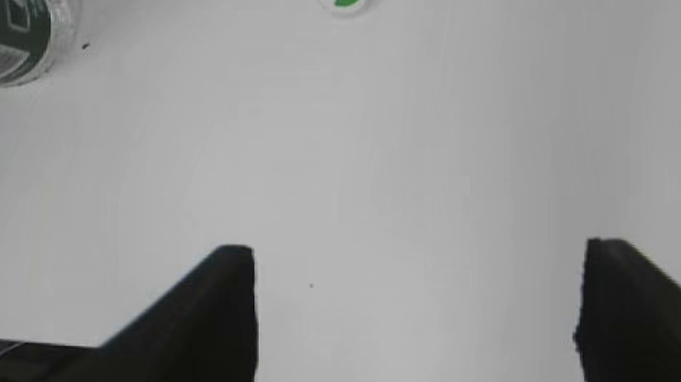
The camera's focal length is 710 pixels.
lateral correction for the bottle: 180 mm left
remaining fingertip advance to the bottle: 226 mm
